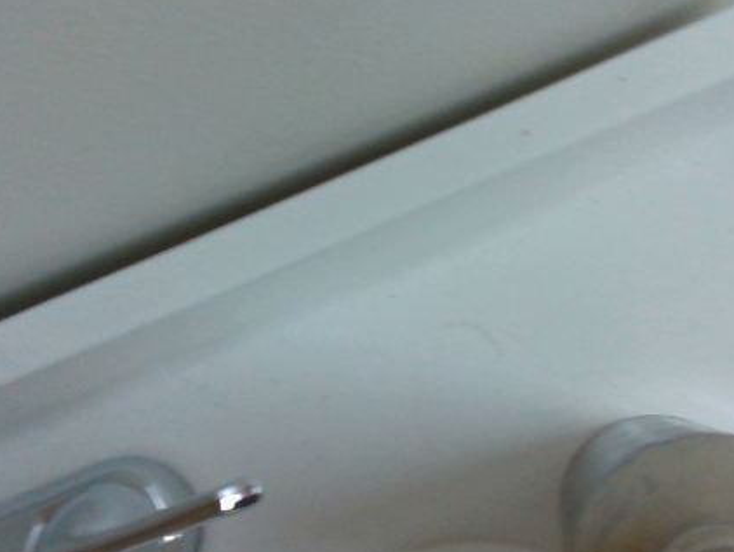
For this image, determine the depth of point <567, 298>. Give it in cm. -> 37 centimeters.
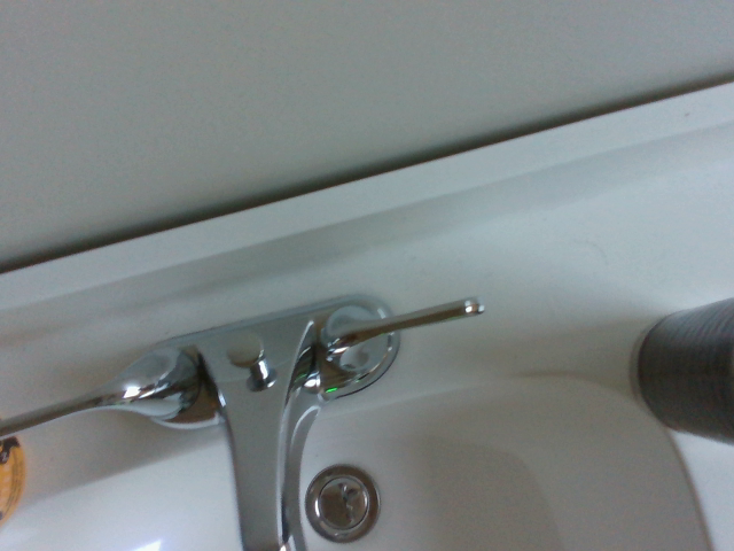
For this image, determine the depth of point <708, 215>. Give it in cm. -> 39 centimeters.
